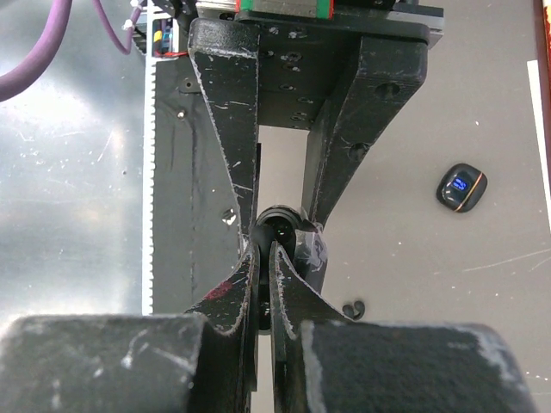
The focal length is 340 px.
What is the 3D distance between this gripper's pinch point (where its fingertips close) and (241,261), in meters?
0.03

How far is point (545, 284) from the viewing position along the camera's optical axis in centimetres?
37.8

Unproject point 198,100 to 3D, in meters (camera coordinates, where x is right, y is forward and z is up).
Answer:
(-0.100, 0.436, 0.141)

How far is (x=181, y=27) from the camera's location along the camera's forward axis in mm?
431

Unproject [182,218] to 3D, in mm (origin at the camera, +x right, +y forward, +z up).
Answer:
(-118, 430, -12)

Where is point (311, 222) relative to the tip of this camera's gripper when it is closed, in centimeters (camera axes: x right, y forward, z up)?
(2.0, 0.9, 1.4)

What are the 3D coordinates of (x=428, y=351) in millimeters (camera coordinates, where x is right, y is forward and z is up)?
(15, 32, -14)

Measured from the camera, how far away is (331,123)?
13.2 centimetres

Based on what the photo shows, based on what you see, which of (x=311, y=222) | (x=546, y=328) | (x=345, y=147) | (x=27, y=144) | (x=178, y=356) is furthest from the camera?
(x=27, y=144)

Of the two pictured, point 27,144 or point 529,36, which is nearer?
point 529,36

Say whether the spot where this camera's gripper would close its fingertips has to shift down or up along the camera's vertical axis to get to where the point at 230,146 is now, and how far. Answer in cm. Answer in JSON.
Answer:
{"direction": "up", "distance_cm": 4.5}

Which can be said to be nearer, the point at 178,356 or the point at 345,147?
the point at 178,356

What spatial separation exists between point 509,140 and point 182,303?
0.44 meters

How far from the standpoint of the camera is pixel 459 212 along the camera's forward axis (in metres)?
0.38

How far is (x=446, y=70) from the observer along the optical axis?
40.3 centimetres

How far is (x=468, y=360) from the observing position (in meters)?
0.03

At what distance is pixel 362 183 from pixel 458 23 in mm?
227

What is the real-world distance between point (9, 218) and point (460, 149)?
1.955 feet

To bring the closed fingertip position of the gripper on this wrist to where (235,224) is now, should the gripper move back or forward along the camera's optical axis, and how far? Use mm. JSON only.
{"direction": "forward", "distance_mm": 275}

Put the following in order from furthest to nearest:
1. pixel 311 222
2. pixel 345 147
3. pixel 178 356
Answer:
pixel 311 222, pixel 345 147, pixel 178 356

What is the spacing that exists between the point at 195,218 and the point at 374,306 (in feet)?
0.80

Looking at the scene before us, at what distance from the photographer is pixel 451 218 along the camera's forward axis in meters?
0.39

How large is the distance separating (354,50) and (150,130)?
1.270 ft

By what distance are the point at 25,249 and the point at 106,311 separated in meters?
0.14

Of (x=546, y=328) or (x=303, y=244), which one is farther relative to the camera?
(x=546, y=328)

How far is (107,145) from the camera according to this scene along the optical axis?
44.8 centimetres

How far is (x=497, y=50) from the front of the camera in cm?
39.7
